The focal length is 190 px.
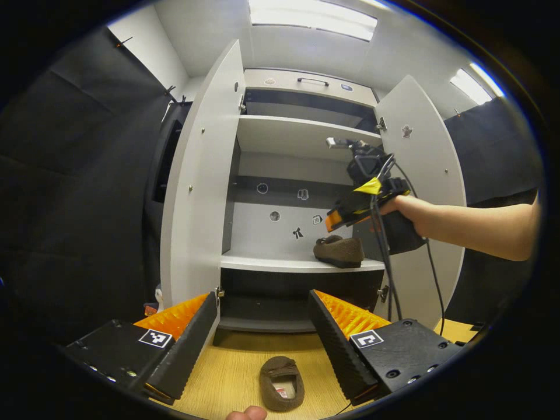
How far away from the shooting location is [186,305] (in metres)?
0.113

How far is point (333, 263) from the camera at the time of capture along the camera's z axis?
472 millimetres

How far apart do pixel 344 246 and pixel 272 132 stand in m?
0.464

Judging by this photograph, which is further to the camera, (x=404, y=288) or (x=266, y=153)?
(x=266, y=153)

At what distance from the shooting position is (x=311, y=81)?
0.559 metres

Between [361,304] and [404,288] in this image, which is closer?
[404,288]

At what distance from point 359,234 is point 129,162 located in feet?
3.825

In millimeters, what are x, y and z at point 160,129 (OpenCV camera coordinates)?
(-794, -627, 951)

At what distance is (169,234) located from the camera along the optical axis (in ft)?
0.567

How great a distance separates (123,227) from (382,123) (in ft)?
3.999

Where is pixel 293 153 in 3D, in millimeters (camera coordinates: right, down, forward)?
(56, -263, 727)

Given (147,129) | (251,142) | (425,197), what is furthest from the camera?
(147,129)

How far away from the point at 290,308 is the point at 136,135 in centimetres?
120.6

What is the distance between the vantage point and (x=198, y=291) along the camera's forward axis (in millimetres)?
253

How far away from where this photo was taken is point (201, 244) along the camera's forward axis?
11.01 inches

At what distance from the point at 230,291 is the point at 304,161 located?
2.219 feet

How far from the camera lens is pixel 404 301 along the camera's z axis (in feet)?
1.085

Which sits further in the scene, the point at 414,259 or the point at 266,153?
the point at 266,153

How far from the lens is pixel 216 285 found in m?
0.378

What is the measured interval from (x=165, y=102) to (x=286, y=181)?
114.6cm

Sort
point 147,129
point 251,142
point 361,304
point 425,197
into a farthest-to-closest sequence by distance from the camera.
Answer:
1. point 147,129
2. point 251,142
3. point 361,304
4. point 425,197

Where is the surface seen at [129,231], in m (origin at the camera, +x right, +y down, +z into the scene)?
(-0.767, 0.125, 0.721)

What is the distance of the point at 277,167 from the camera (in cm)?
74.0
